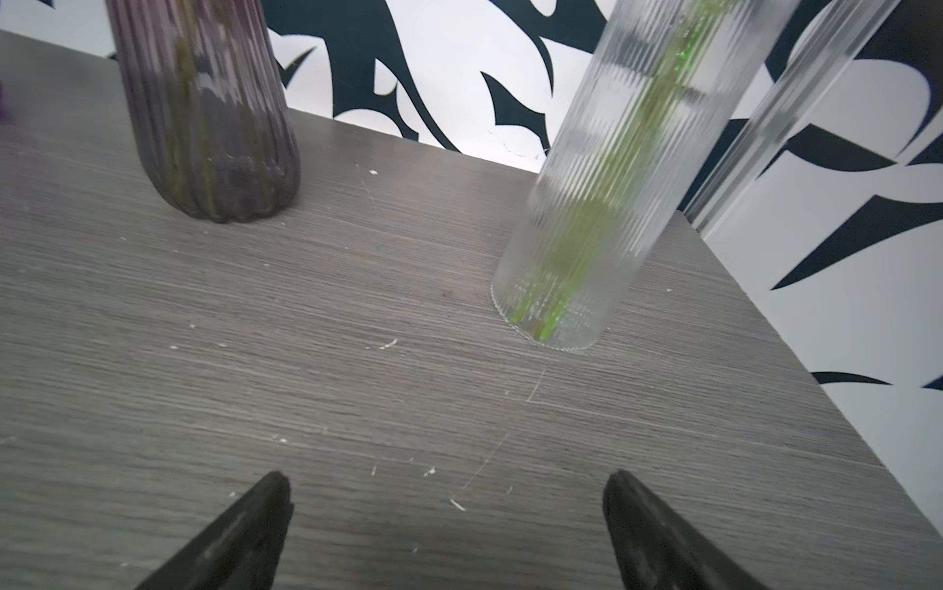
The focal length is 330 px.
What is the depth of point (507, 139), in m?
0.45
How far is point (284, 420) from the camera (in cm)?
15.9
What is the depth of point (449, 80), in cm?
41.5
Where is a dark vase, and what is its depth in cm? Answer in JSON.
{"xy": [217, 148], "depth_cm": 20.8}
